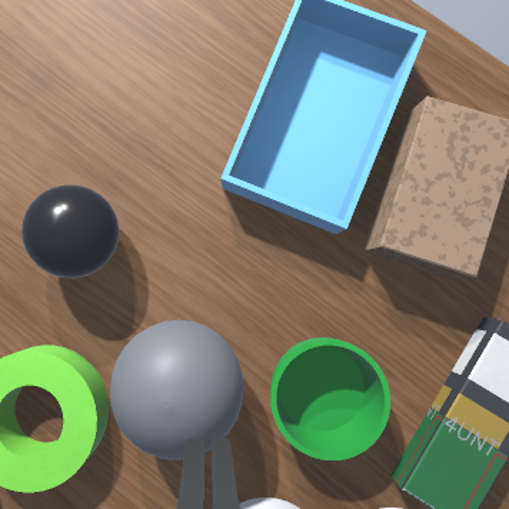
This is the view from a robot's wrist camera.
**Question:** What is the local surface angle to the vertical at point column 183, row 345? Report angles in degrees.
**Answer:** 41 degrees

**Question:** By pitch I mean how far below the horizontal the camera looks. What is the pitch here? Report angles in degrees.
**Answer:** 86 degrees

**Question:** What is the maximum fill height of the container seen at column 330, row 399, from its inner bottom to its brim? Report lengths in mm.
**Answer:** 23 mm

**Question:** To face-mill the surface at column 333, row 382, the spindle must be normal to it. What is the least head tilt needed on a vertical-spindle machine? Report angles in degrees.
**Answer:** 0 degrees

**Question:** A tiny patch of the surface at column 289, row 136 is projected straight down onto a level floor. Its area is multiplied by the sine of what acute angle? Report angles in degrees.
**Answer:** 90 degrees

